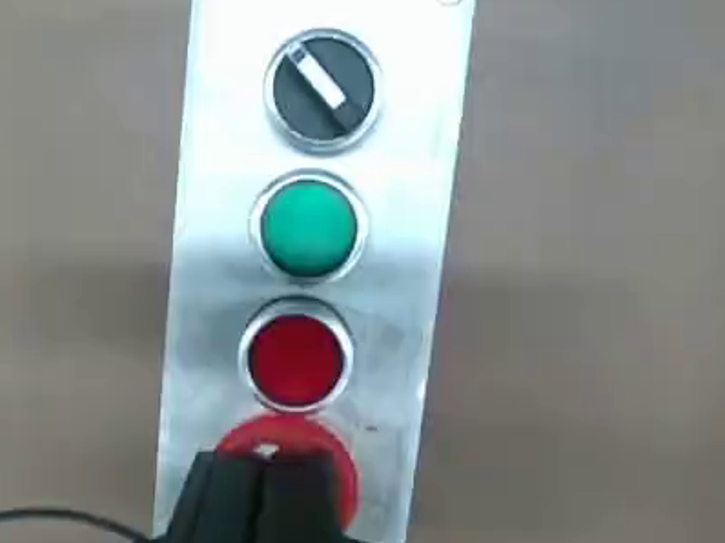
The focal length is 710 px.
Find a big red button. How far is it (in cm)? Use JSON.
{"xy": [297, 434], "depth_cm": 17.5}
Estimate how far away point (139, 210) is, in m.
0.251
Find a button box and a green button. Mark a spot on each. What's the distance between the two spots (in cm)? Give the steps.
Button box: at (423, 190), depth ≈ 18.1 cm
Green button: at (312, 225), depth ≈ 17.3 cm
Difference across the image ≈ 3.0 cm
Depth difference = 18.1 − 17.3 = 0.8 cm
Distance = √(difference across the image² + depth difference²) = √(3.0² + 0.8²) = 3.1 cm
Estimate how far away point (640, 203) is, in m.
0.246
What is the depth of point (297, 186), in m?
0.172
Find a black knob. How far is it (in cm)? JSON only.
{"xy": [323, 90], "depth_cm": 16.0}
